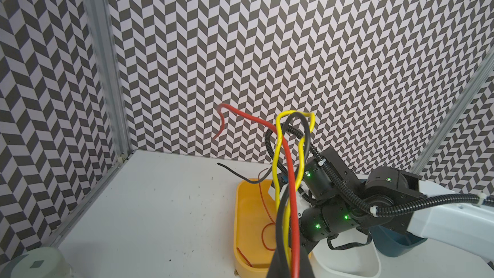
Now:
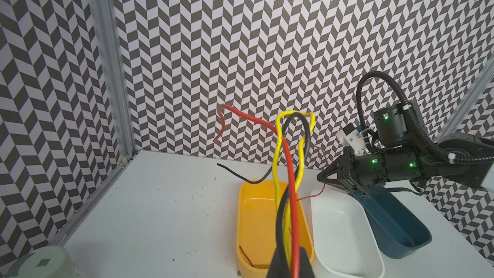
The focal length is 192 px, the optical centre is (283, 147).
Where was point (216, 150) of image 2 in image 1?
[213, 149]
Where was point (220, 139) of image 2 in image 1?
[217, 139]
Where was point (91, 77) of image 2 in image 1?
[85, 75]
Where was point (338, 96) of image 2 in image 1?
[336, 96]
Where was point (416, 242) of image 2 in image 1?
[413, 240]
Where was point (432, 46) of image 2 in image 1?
[428, 46]
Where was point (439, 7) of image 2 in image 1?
[435, 7]
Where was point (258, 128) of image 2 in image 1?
[256, 127]
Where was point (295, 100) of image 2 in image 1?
[292, 99]
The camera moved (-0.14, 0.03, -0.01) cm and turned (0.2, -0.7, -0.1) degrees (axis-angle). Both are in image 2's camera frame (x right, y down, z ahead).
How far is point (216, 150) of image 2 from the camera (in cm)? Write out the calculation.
Match in image 1: (213, 149)
Lens distortion: small
Corrected for the turn = (213, 149) rotated by (-0.2, 0.7, 0.1) degrees = (216, 150)
Disparity in x = 216 - 216 = 0 px, too small to triangulate
Estimated depth ≈ 72.6 cm
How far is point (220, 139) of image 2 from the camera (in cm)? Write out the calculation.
Match in image 1: (217, 139)
Lens distortion: small
Corrected for the turn = (217, 139) rotated by (-0.2, 0.7, 0.1) degrees = (220, 140)
Disparity in y = 140 - 139 = 1 px, too small to triangulate
Estimated depth ≈ 70.8 cm
